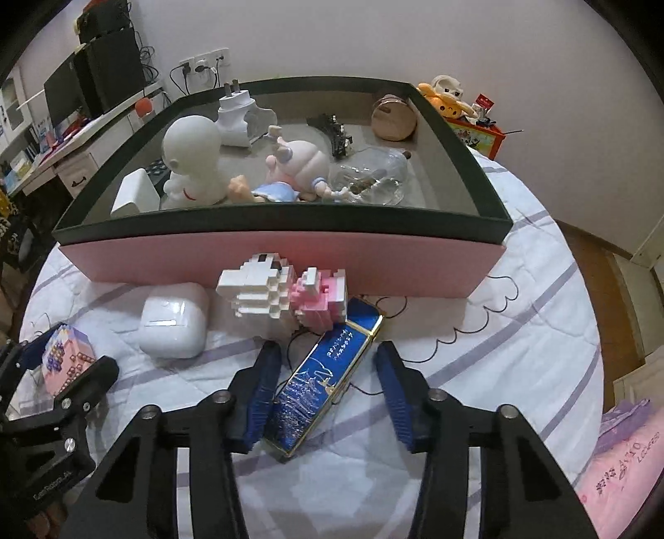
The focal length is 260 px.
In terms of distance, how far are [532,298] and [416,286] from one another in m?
0.092

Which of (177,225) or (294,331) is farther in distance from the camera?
(294,331)

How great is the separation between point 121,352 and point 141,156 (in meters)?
0.192

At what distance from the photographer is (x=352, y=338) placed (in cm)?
11.1

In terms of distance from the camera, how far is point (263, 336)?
120mm

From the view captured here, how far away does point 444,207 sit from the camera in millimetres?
154

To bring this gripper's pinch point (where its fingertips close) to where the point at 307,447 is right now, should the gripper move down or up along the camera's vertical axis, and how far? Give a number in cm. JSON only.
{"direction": "down", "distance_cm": 3.5}

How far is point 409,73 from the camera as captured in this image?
71.9cm

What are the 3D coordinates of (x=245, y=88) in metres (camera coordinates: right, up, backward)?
(-0.094, 0.224, -0.218)

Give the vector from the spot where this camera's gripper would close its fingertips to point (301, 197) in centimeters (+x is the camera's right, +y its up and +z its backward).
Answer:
(-1.7, 9.0, -2.1)

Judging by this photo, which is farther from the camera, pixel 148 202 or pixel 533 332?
pixel 148 202

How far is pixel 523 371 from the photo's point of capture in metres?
0.107

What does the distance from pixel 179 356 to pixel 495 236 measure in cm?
16.0

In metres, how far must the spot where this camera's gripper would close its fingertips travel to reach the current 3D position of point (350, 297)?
0.032

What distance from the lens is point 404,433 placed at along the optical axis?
0.071m

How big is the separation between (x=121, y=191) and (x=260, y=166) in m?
0.118

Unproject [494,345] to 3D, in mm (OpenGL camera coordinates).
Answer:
(92, -34, -117)

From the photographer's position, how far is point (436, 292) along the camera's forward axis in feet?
0.428

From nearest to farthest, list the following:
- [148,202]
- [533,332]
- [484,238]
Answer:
1. [484,238]
2. [533,332]
3. [148,202]

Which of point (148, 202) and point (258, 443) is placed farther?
point (148, 202)

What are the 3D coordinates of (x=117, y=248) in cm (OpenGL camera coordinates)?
(-11.9, 2.0, -10.8)

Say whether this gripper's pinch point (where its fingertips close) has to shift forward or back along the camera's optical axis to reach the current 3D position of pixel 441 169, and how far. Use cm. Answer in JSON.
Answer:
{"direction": "forward", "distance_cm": 2.7}

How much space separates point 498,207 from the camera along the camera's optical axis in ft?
0.312

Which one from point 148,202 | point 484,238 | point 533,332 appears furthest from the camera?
point 148,202

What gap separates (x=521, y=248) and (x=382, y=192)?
116 mm

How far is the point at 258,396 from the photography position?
0.083m

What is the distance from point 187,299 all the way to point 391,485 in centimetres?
13.3
